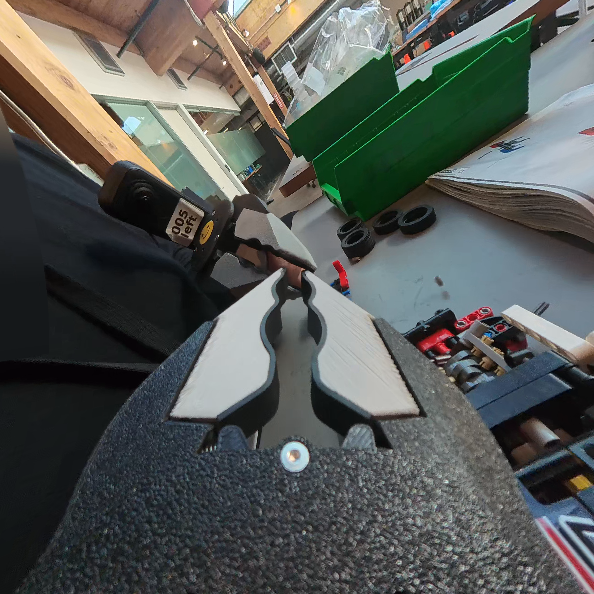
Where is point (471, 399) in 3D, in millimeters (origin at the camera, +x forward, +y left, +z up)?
(107, -75, -44)

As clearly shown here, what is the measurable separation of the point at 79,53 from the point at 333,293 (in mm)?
4659

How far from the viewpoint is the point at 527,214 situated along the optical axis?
0.207 meters

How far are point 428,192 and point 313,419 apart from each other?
344 mm

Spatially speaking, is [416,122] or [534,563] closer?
[534,563]

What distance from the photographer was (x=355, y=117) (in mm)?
626

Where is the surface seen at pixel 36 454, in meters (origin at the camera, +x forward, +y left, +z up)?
(0.147, 0.154, -0.093)

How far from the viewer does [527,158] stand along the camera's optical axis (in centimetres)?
22.9

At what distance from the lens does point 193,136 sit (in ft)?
15.113

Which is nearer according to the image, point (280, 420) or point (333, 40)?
point (280, 420)

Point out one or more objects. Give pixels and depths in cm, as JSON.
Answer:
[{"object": "half-built lego car", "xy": [475, 350], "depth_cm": 14.1}, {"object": "green bin", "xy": [418, 144], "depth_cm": 35.4}]

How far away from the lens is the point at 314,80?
0.640 meters

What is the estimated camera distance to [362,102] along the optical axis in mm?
603

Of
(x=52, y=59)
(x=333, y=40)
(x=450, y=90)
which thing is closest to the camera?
(x=450, y=90)

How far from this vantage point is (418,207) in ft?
1.048

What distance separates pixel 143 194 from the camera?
198 millimetres

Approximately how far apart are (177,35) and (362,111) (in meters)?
5.396

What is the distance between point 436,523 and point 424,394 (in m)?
0.031
